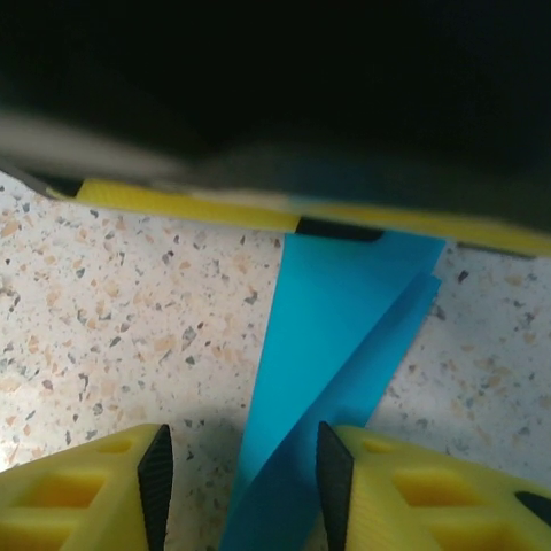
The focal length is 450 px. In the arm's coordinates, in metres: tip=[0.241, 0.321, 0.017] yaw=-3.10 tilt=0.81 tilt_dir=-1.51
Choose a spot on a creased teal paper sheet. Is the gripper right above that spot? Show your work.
Creased teal paper sheet: pixel (352, 301)
Where the gripper would land: (244, 447)
Gap right in the image ≈ 0.023 m
Gap up in the image ≈ 0.029 m
Image right, in the arm's axes = (cos(yaw), sin(yaw)) = (cos(-3.10), sin(-3.10)) = (-0.999, -0.042)
Image up, in the arm's axes = (-sin(yaw), cos(yaw)) = (0.042, -0.999)
Move = gap right × image right + gap up × image up = 0.023 × (-0.999, -0.042) + 0.029 × (0.042, -0.999) = (-0.022, -0.030) m
Target = tip + move = (0.241, 0.321) + (-0.022, -0.030) = (0.219, 0.291) m
Distance to move = √((-0.022)² + (-0.030)²) = 0.037 m
Lined up (within 0.02 m)? 0.037 ≥ 0.02, so no
